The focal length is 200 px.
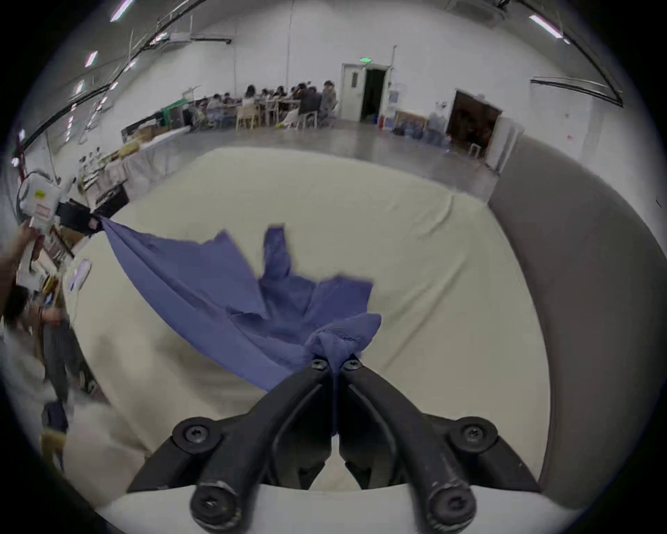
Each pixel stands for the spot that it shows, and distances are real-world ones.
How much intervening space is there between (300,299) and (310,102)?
4791 millimetres

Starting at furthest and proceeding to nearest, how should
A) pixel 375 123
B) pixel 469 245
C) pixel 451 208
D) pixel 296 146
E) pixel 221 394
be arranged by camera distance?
pixel 375 123, pixel 296 146, pixel 451 208, pixel 469 245, pixel 221 394

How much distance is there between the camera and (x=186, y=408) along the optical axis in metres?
0.221

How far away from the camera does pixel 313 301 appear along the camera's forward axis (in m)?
0.389

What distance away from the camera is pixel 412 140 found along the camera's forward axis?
446.1 centimetres

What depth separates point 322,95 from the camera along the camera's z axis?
11.525ft

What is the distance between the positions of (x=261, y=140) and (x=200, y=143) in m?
1.846

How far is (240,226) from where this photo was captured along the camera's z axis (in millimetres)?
549

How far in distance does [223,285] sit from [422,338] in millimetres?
392

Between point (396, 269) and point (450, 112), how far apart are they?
6.646 metres

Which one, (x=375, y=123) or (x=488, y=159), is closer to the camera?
(x=488, y=159)

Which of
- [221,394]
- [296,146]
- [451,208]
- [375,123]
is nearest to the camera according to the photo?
[221,394]

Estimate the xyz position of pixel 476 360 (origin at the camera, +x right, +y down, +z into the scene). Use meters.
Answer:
(0.311, 0.203, 0.324)

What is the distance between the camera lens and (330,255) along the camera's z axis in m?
0.497

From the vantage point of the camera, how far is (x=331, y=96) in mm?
3655

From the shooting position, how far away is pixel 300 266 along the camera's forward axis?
1.520 feet

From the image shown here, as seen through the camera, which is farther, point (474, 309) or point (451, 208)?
point (451, 208)

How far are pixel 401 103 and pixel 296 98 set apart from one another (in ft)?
10.459

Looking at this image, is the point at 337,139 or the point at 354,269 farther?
the point at 337,139

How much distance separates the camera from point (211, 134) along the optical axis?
3.958 m

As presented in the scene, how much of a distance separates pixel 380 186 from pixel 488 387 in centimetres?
81.1

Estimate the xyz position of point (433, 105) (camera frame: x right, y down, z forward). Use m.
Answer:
(2.955, -4.772, 4.025)

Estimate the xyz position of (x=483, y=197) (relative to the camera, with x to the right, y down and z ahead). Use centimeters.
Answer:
(241.3, -112.0, 246.6)
